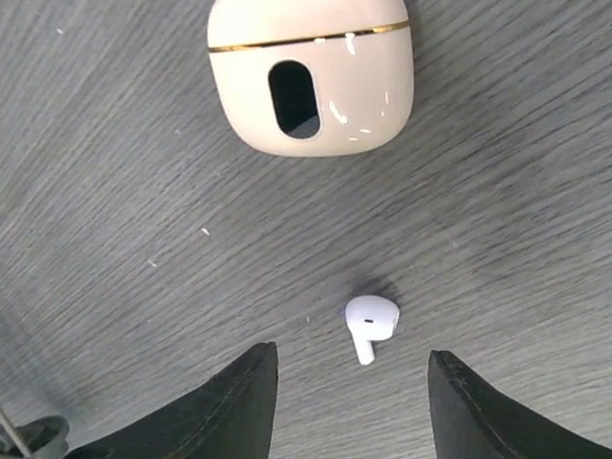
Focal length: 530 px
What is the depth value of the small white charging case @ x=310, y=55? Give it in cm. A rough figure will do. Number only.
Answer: 12
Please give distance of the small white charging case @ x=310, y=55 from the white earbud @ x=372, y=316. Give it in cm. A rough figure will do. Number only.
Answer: 8
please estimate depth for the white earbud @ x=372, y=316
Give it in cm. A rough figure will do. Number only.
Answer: 17
